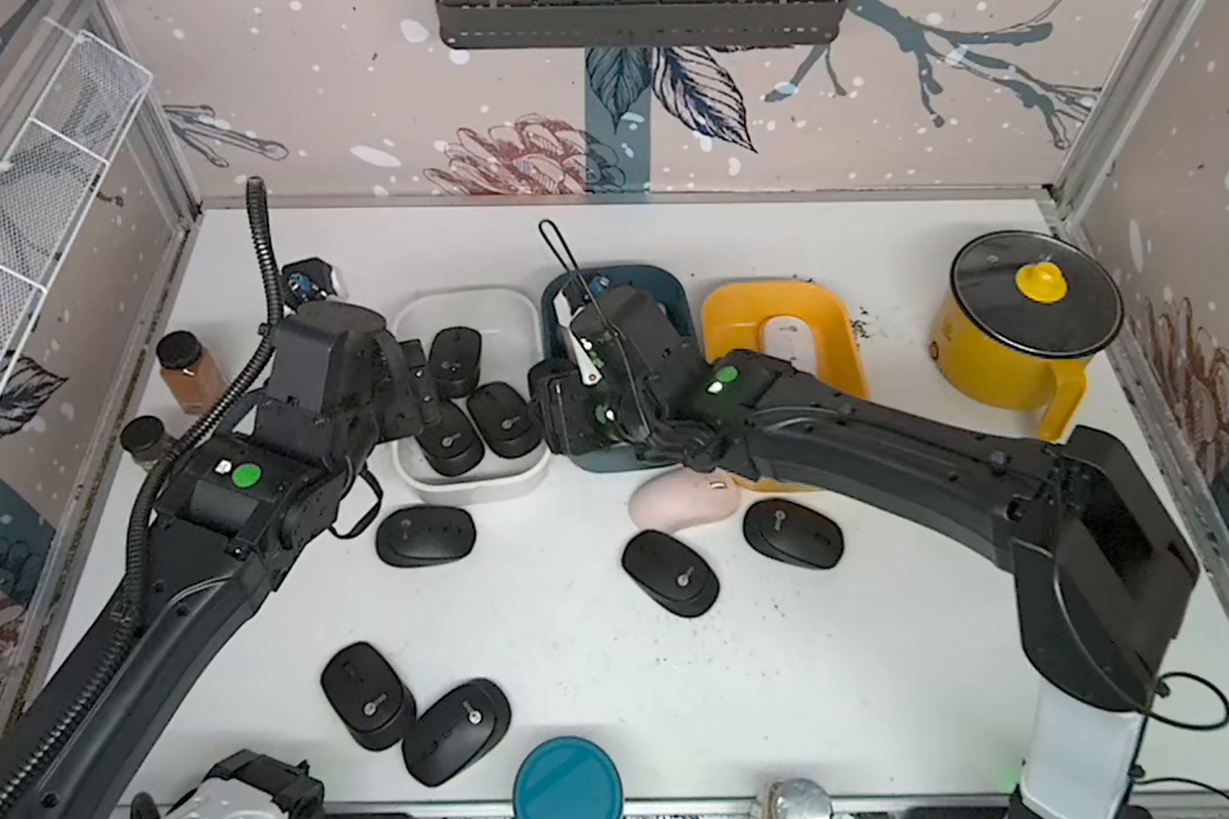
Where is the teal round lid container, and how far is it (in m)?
(567, 789), 0.718 m
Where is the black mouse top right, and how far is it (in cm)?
(793, 535), 90.7 cm
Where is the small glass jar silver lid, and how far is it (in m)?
(799, 814), 0.673 m
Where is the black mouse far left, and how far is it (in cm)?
(407, 535), 90.8 cm
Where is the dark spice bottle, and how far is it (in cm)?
(141, 436), 89.2 cm
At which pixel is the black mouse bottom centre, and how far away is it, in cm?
(461, 726), 79.2 cm
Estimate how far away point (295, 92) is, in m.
1.159
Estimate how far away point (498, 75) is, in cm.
114.3
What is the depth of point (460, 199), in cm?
126.8
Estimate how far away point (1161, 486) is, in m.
0.972
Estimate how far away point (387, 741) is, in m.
0.801
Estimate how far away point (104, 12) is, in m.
1.036
